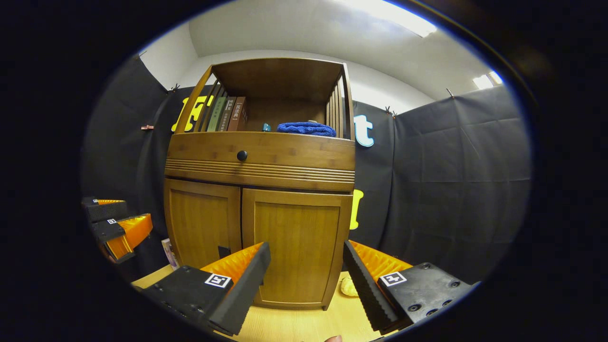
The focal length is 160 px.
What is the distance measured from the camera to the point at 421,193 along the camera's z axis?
778 millimetres

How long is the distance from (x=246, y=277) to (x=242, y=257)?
0.030 metres

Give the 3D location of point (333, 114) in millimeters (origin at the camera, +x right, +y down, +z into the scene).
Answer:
(128, -313, 636)

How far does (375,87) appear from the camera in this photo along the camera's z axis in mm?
1172

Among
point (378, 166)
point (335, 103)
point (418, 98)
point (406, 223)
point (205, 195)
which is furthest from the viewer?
point (418, 98)

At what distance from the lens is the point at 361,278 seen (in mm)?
74

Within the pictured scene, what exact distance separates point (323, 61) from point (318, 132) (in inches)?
14.28

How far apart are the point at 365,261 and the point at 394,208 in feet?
3.627

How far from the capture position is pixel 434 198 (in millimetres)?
661

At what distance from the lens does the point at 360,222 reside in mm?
986

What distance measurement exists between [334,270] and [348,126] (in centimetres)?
47.9

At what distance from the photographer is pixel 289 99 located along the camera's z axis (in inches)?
30.03

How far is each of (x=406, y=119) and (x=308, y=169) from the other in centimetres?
115.9

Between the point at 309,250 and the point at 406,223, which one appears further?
the point at 406,223

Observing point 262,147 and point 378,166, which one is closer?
point 262,147

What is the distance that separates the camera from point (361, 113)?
1065 mm

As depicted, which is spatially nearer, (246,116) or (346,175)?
(346,175)

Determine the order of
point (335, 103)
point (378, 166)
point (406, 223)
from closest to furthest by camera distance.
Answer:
1. point (335, 103)
2. point (406, 223)
3. point (378, 166)

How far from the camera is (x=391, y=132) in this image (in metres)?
1.110

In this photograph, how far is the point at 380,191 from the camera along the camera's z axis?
3.386 feet

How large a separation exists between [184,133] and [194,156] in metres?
0.098

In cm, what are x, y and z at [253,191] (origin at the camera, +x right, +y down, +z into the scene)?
(-12.0, 4.5, 33.8)

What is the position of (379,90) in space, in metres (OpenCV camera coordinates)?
(0.752, -0.963, 1.178)
